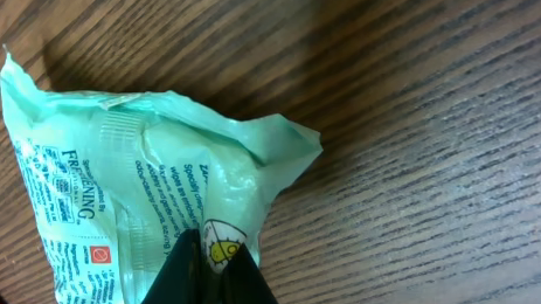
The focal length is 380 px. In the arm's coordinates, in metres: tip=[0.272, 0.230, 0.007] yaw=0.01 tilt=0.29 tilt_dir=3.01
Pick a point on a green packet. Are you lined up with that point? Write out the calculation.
Green packet: at (145, 168)
Where the gripper would land: (232, 212)
Error right in the picture ≈ -0.018 m
Error up in the picture ≈ 0.021 m
Picture right, in the arm's axes = (cos(yaw), sin(yaw)) = (cos(0.01), sin(0.01)) = (1.000, 0.010)
Picture up, in the arm's axes = (-sin(yaw), cos(yaw)) = (-0.010, 1.000)
Move = error right × picture right + error up × picture up = -0.018 × (1.000, 0.010) + 0.021 × (-0.010, 1.000) = (-0.018, 0.021) m
New position = tip + move = (0.272, 0.230) + (-0.018, 0.021) = (0.254, 0.251) m
Distance to move = √((-0.018)² + 0.021²) = 0.028 m
Lined up (within 0.02 m)? 0.028 ≥ 0.02, so no
